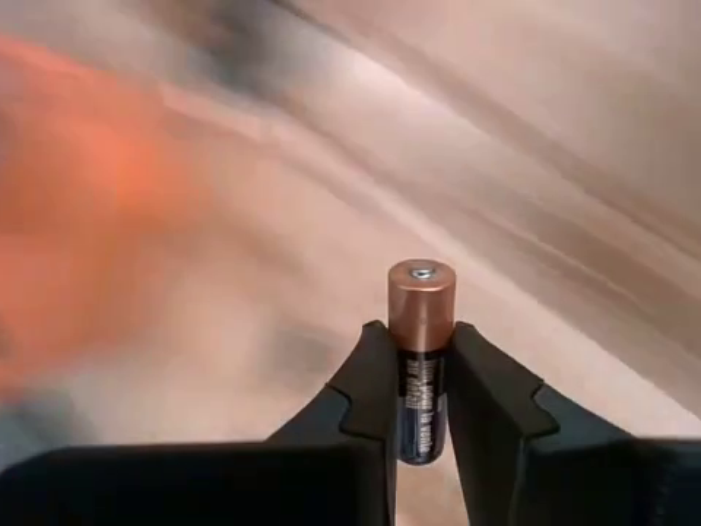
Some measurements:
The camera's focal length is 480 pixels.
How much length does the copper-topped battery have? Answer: Around 0.8 inches.
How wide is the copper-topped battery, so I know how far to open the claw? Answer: Around 0.5 inches.
